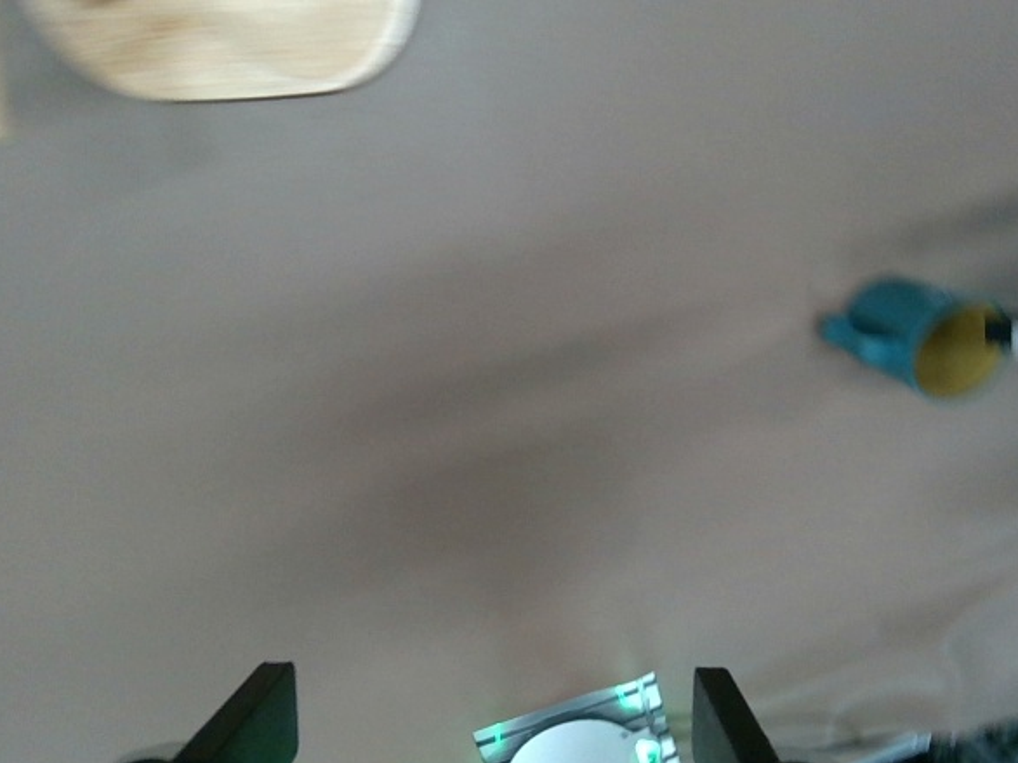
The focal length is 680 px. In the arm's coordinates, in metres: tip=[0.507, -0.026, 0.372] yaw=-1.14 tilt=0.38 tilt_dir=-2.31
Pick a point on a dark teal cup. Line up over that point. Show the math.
Dark teal cup: pixel (907, 329)
Where the gripper would land: (445, 300)
Offset right in the image ≈ 0.329 m
Offset up in the image ≈ -0.024 m
Image right, in the arm's axes = (cos(yaw), sin(yaw)) = (cos(-1.14), sin(-1.14)) = (0.418, -0.909)
Image up, in the arm's axes = (-sin(yaw), cos(yaw)) = (0.909, 0.418)
Move = offset right * image right + offset up * image up = 0.329 * (0.418, -0.909) + (-0.024) * (0.909, 0.418) = (0.116, -0.309) m
New position = tip + move = (0.507, -0.026) + (0.116, -0.309) = (0.623, -0.335) m
Distance to move = sqrt(0.116^2 + (-0.309)^2) = 0.330 m
Lined up to begin with (within 0.02 m)? 0.330 >= 0.02, so no
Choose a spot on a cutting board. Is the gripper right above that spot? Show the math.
Cutting board: pixel (174, 51)
Where the gripper would land: (445, 300)
Offset right in the image ≈ -0.153 m
Offset up in the image ≈ 0.165 m
Image right, in the arm's axes = (cos(yaw), sin(yaw)) = (cos(-1.14), sin(-1.14)) = (0.418, -0.909)
Image up, in the arm's axes = (-sin(yaw), cos(yaw)) = (0.909, 0.418)
Move = offset right * image right + offset up * image up = -0.153 * (0.418, -0.909) + 0.165 * (0.909, 0.418) = (0.086, 0.208) m
New position = tip + move = (0.507, -0.026) + (0.086, 0.208) = (0.593, 0.182) m
Distance to move = sqrt(0.086^2 + 0.208^2) = 0.225 m
Lined up (within 0.02 m)? 0.225 >= 0.02, so no
